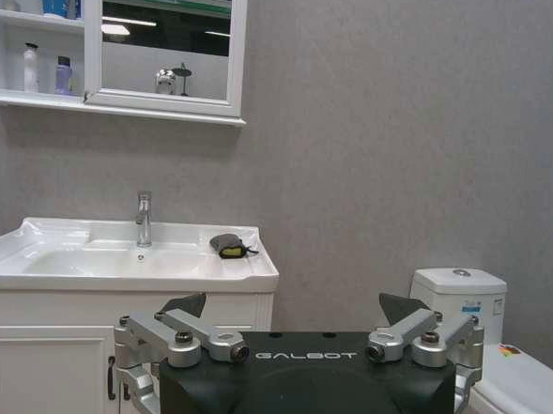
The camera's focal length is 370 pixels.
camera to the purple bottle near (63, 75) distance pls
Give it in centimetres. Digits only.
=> 114.4
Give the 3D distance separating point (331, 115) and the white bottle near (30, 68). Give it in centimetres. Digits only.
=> 100.0
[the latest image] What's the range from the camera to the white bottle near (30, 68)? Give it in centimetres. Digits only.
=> 112.2
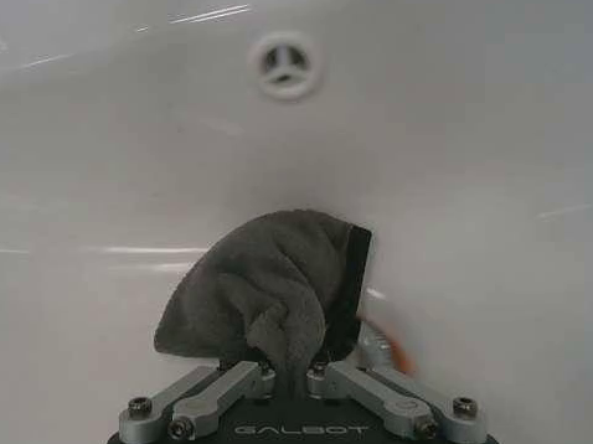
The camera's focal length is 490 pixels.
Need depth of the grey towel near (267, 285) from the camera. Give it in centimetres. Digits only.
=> 19.8
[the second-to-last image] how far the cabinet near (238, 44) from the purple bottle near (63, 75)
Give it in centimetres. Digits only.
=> 55.5
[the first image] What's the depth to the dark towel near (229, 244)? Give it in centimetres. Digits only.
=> 119.6
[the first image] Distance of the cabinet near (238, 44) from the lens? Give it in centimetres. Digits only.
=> 117.4
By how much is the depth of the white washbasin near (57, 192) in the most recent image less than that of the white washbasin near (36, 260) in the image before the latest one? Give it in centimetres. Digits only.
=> 85.1
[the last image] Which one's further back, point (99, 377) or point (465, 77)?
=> point (99, 377)
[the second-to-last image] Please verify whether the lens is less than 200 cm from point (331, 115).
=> yes
